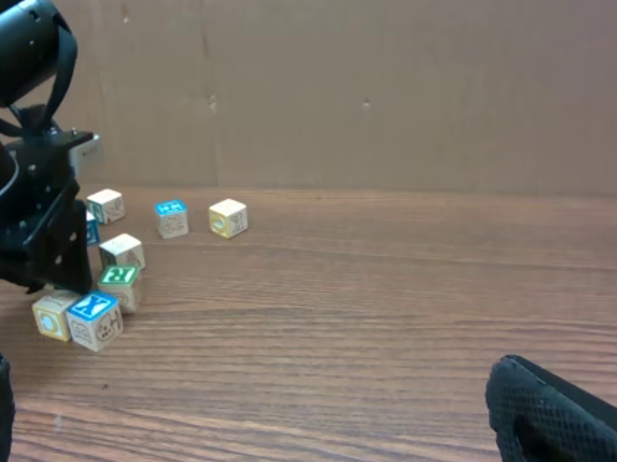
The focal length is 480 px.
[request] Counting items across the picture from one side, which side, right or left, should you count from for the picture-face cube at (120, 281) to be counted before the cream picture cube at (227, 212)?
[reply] left
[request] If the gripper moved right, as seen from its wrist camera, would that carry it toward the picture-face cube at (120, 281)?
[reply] no
